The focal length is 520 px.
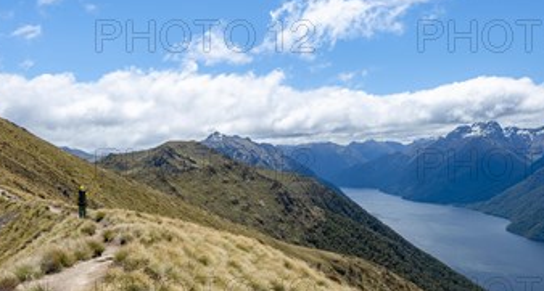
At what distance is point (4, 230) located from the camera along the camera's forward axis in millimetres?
30167

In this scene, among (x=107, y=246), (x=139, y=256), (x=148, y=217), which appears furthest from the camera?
(x=148, y=217)

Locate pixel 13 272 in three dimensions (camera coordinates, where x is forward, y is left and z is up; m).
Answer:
(15.69, 7.96, -3.92)

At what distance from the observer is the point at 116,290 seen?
12.9 metres

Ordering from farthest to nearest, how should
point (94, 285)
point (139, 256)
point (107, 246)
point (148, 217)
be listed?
point (148, 217), point (107, 246), point (139, 256), point (94, 285)

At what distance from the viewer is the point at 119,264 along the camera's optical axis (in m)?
16.2

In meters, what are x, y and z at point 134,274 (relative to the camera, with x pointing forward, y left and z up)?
(14.39, 3.86, -3.61)

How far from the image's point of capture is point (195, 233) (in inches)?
961

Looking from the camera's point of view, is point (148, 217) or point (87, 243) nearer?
point (87, 243)

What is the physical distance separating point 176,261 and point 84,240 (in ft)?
14.2

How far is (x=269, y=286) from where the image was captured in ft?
59.2

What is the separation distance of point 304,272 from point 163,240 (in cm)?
652

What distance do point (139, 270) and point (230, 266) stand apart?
524 cm

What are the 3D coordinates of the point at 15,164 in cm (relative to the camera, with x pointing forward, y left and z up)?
(6988, 3520, -268)

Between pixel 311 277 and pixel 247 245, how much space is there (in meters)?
4.98

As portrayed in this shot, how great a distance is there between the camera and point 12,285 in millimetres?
14583

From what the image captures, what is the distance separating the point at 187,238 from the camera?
21497 mm

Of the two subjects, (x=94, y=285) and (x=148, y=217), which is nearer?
(x=94, y=285)

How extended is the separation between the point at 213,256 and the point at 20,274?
6795mm

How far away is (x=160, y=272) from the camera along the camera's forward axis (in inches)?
612

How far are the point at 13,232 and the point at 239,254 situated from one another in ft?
48.3

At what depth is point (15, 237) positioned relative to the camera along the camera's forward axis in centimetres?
2800
